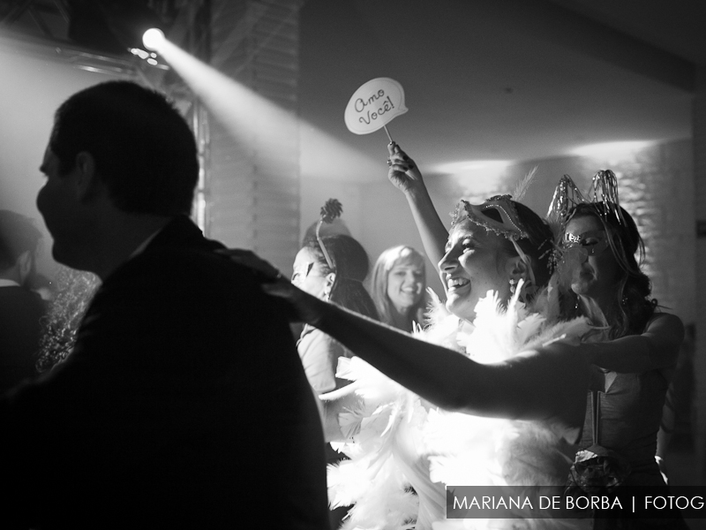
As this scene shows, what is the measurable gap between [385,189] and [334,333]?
61.2 inches

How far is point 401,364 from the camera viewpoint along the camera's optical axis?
2.77 feet

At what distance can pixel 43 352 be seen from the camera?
2.26 meters

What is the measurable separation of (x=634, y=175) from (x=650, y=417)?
7061mm

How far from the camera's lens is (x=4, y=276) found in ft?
7.11

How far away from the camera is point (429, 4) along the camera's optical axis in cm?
447

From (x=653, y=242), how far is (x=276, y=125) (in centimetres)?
634

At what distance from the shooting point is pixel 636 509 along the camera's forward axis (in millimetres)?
1590

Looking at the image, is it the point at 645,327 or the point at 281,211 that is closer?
the point at 645,327

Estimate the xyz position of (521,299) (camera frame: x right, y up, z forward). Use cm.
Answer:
(37, -8, 145)

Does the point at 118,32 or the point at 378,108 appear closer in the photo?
the point at 378,108

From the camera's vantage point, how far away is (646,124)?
23.9ft

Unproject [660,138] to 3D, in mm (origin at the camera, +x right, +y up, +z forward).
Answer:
(3714, 1529, 7912)

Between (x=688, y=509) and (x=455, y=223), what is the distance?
126 inches

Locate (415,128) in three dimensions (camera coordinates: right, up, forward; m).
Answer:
(0.45, 0.99, 4.76)

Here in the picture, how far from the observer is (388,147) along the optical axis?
5.75ft

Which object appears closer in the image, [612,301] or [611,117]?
[612,301]

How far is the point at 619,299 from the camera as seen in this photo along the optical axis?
1880mm

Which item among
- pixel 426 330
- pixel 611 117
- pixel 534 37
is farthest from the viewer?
pixel 611 117

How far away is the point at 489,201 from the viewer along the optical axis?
157cm

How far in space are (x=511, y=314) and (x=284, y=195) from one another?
2.34 m

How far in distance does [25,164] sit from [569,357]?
2731 millimetres

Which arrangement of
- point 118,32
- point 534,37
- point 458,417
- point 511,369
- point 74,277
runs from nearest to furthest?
point 511,369
point 458,417
point 74,277
point 118,32
point 534,37
